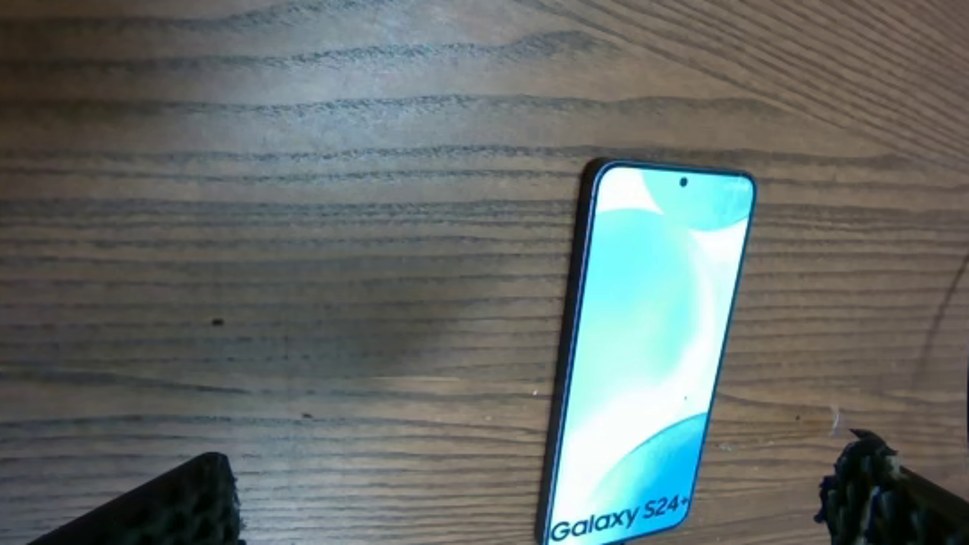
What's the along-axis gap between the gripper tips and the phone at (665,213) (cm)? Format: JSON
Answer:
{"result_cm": 12.4}
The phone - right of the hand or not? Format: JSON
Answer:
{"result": true}
